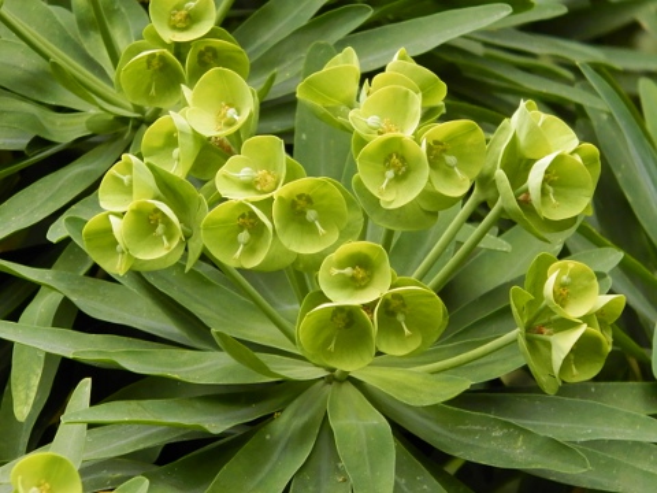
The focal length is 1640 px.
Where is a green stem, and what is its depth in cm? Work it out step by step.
Location: (471, 354)
Endpoints: (415, 370), (519, 330)
Span in pixels = sqrt((519 - 415)^2 + (370 - 330)^2) = 111 px
Real span ≈ 2.8 cm
Distance = focal length * real span / span in pixels = 1640 * 2.8 / 111 = 41.4 cm
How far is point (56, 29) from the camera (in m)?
0.54
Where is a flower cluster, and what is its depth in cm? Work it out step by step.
Location: (398, 138)
Endpoints: (333, 58), (452, 204)
Span in pixels = sqrt((452 - 333)^2 + (204 - 58)^2) = 188 px
Real span ≈ 4.6 cm
Distance = focal length * real span / span in pixels = 1640 * 4.6 / 188 = 40.1 cm
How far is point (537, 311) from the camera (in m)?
0.40
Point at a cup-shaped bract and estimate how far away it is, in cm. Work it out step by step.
Location: (394, 215)
Endpoints: (353, 192), (430, 226)
Span in pixels = sqrt((430 - 353)^2 + (226 - 192)^2) = 84 px
Real span ≈ 2.1 cm
Distance = focal length * real span / span in pixels = 1640 * 2.1 / 84 = 41.0 cm
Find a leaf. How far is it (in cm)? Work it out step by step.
Location: (193, 410)
Endpoints: (62, 418), (305, 385)
Span in pixels = sqrt((305 - 62)^2 + (418 - 385)^2) = 245 px
Real span ≈ 6.3 cm
Distance = focal length * real span / span in pixels = 1640 * 6.3 / 245 = 42.2 cm
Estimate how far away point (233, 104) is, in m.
0.41
